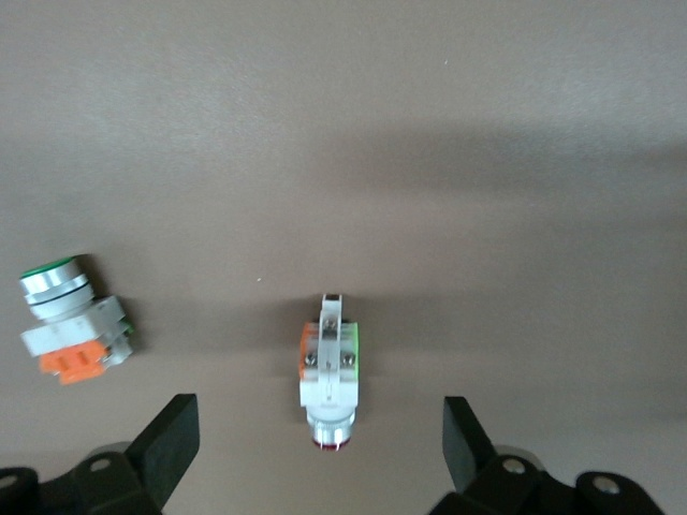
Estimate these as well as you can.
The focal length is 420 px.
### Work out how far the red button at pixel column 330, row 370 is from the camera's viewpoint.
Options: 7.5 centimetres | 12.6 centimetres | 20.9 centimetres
20.9 centimetres

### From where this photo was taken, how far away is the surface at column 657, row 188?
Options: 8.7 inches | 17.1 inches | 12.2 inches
8.7 inches

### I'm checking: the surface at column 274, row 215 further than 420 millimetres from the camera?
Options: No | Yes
No

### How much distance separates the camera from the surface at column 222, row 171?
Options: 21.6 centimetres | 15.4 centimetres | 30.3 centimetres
21.6 centimetres

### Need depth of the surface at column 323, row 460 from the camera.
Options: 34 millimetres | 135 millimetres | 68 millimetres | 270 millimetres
270 millimetres

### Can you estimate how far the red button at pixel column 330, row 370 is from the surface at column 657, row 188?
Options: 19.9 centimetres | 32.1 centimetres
19.9 centimetres

